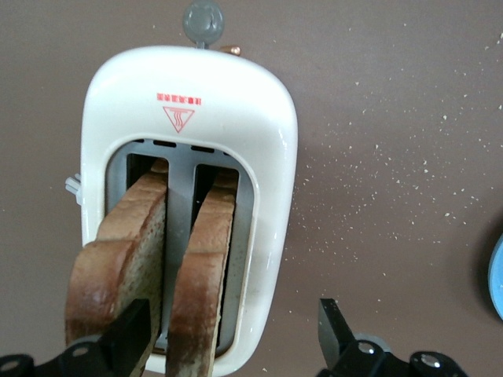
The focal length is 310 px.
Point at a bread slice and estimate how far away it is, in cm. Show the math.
Position in the image: (192, 333)
Opposite edges: (179, 270), (223, 276)
Apparent size = √((223 − 179)² + (276 − 270)²) = 44 px
Physical size ≈ 1.9 cm
Distance from the camera = focal length × physical size ÷ apparent size = 310 × 1.9 ÷ 44 = 13.4 cm
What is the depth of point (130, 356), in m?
0.127
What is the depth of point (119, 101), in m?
0.162
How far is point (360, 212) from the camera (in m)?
0.338
